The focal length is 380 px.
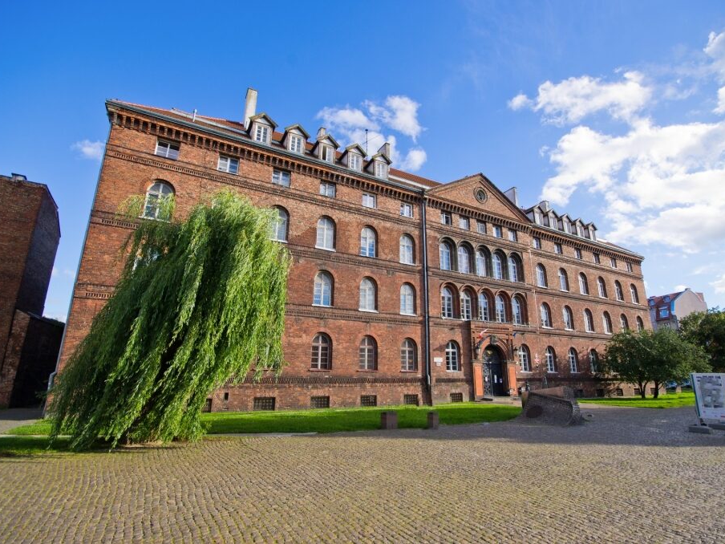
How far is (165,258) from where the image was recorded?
961 cm

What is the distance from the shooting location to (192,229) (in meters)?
9.64

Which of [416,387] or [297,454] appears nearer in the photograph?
[297,454]

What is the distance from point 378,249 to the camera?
22.9 metres

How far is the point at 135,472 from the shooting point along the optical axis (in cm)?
699

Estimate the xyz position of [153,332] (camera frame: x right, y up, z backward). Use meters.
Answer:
(-4.79, -1.39, -8.89)

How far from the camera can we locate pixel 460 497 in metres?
5.72

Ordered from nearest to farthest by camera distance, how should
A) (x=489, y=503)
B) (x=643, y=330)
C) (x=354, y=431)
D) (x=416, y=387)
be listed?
(x=489, y=503), (x=354, y=431), (x=416, y=387), (x=643, y=330)

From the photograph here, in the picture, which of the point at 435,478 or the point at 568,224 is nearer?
the point at 435,478

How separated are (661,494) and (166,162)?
21.0 metres

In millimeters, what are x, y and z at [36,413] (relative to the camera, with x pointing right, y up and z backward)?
(-13867, -6027, -16639)

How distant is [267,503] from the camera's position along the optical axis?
18.0 ft

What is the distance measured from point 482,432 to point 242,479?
27.1 feet

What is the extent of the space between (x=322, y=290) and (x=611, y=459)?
14987 mm

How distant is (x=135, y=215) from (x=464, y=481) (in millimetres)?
9942

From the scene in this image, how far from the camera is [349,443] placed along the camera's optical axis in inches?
401

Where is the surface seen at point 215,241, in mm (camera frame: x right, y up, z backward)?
(-3810, 806, -9990)

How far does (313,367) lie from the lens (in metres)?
19.5

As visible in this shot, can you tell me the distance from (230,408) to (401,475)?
493 inches

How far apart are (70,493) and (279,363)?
562 cm

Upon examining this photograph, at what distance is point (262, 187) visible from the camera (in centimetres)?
2045

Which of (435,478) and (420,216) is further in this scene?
(420,216)

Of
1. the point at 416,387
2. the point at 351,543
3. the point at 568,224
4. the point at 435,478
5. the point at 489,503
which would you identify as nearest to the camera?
the point at 351,543
